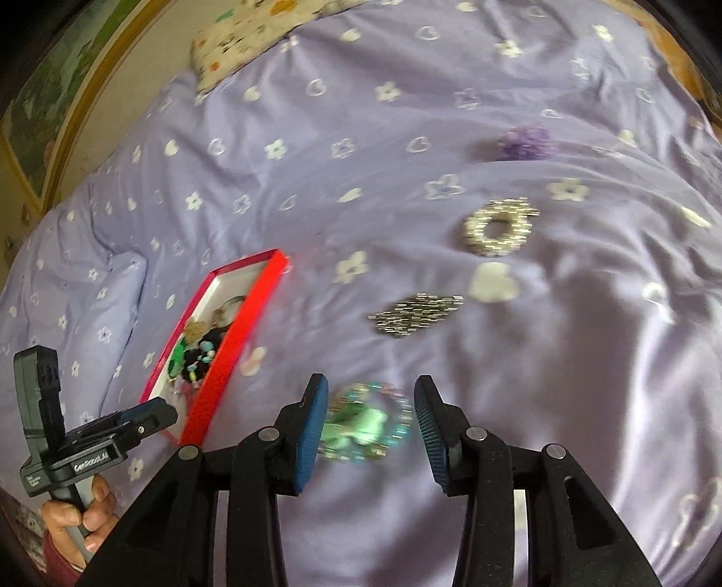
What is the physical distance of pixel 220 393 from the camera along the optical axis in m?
0.27

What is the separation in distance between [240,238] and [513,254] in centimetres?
48.9

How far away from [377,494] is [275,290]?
281 millimetres

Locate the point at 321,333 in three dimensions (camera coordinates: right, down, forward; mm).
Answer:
(-42, 22, 254)

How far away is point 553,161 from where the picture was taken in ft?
0.78

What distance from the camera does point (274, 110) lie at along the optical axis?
43.3 centimetres

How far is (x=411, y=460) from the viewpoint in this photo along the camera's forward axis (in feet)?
0.46

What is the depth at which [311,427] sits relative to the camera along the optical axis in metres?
0.09

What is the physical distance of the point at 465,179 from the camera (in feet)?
0.93

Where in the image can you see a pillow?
[72,316]

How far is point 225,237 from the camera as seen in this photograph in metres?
0.52

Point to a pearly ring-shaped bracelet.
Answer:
(499, 228)

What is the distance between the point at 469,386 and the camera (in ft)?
0.51

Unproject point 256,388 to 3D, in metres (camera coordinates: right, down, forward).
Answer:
(-0.107, 0.076, 0.247)

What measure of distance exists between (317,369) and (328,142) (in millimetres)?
433

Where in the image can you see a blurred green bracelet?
(366, 425)

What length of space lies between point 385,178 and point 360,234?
120 mm

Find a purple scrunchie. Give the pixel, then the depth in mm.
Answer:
(526,142), 245 mm

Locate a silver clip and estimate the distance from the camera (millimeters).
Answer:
[415,314], 215 millimeters

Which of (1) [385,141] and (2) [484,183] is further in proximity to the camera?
(1) [385,141]

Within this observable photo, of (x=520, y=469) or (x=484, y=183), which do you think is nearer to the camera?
(x=520, y=469)

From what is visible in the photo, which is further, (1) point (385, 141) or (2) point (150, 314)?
(2) point (150, 314)
